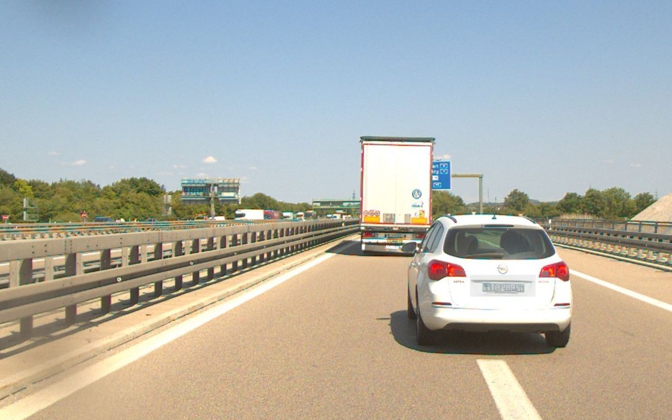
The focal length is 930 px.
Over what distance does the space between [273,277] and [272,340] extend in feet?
33.8

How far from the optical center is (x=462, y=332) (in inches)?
363

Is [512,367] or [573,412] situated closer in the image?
[573,412]

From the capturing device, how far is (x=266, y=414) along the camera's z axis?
23.3 feet

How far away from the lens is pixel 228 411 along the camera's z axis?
23.7ft

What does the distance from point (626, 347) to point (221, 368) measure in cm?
429

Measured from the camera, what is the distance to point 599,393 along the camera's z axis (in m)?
7.89

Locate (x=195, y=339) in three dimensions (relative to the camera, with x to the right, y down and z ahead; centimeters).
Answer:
(-167, 147, 1121)

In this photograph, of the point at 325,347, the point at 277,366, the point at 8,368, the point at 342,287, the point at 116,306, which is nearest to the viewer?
the point at 8,368

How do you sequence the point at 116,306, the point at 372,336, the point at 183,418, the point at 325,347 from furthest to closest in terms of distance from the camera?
the point at 116,306
the point at 372,336
the point at 325,347
the point at 183,418

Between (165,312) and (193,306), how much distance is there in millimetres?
930

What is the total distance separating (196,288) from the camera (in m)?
17.6

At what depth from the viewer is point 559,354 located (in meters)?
10.1

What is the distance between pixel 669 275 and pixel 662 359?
48.2 feet

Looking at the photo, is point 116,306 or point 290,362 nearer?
point 290,362

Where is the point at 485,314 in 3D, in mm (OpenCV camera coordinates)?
(1505, 1000, 9302)

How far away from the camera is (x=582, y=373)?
350 inches

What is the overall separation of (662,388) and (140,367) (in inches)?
195

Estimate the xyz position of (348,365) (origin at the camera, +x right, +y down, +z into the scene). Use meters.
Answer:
(0.13, 1.49, 9.33)

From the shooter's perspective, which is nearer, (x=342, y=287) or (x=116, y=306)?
(x=116, y=306)

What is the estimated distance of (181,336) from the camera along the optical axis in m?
11.5

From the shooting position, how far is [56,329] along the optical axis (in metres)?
11.5

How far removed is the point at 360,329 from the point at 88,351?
3.69m
